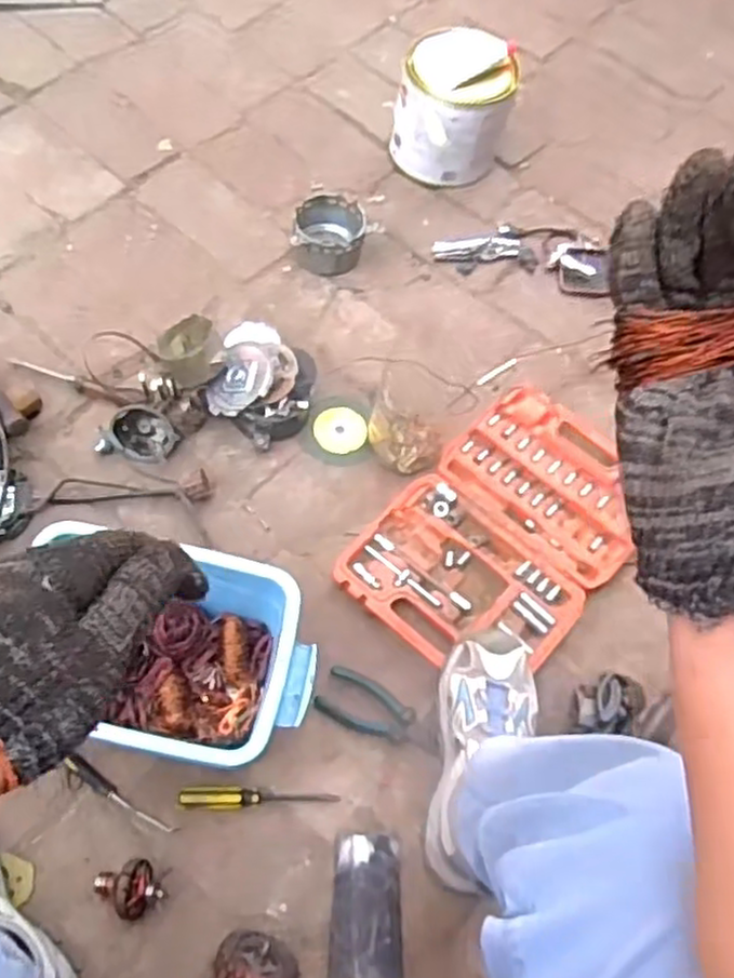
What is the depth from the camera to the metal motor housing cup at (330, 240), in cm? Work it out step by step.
Edges: (329, 193), (329, 278)
Physical span across the line of sight ≈ 12.0 cm
Span in the image = 278 − 193 = 85 px
Focal length ≈ 790 px
Depth = focal length × physical span / span in the image = 790 × 12.0 / 85 = 111.5 cm
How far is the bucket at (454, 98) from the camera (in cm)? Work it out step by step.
Edges: (454, 26), (454, 188)
Physical span across the line of sight ≈ 23.6 cm
Span in the image = 188 − 26 = 162 px
Depth = focal length × physical span / span in the image = 790 × 23.6 / 162 = 115.1 cm
